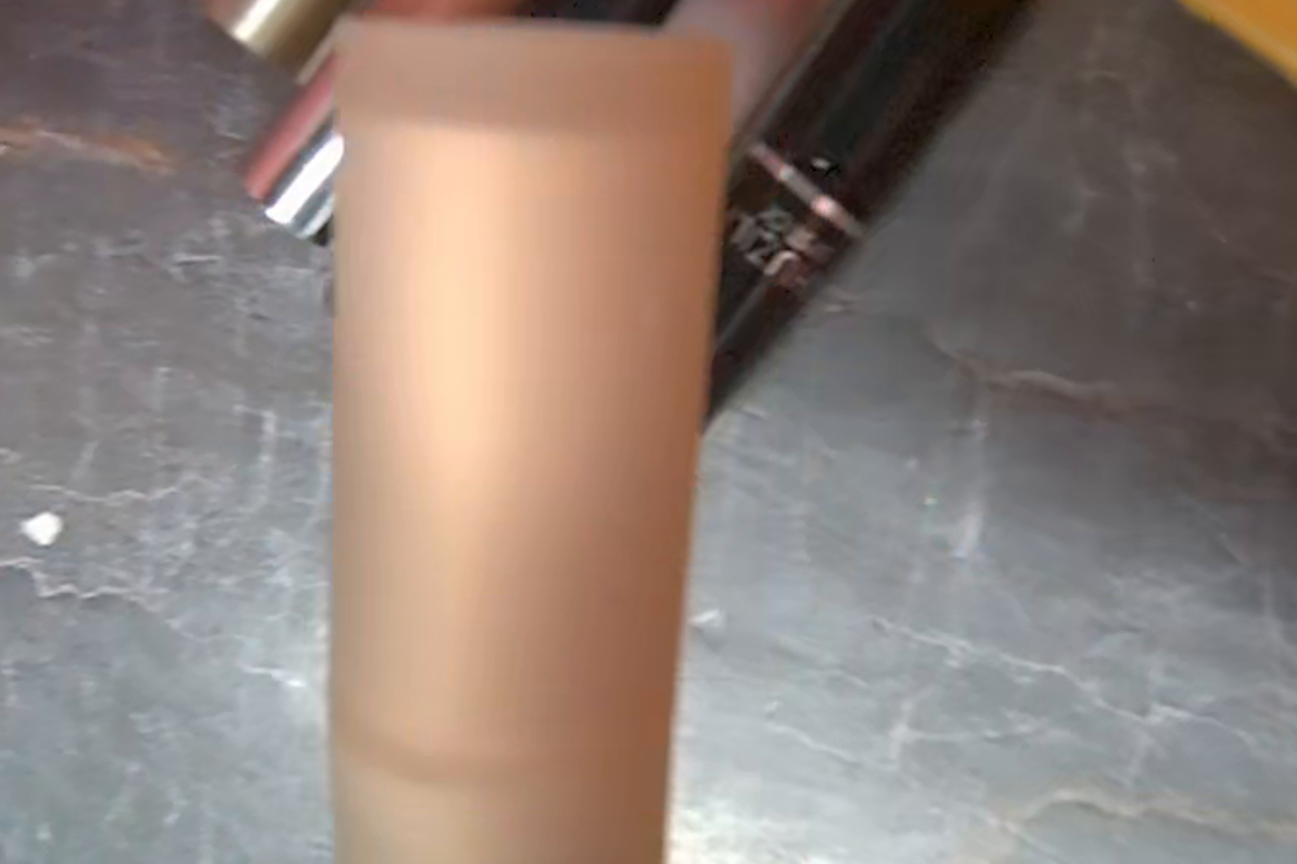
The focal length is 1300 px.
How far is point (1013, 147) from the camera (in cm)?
19.0
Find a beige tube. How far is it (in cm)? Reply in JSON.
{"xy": [537, 141], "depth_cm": 6.1}
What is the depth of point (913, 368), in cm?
19.7
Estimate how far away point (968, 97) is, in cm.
19.3
